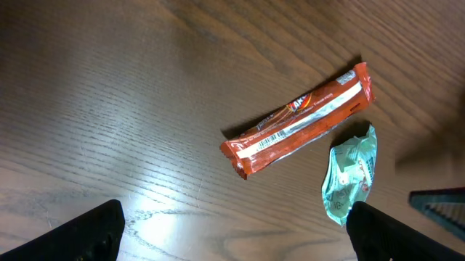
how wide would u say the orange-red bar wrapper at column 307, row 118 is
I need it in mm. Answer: 46
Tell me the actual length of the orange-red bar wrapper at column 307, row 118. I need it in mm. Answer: 171
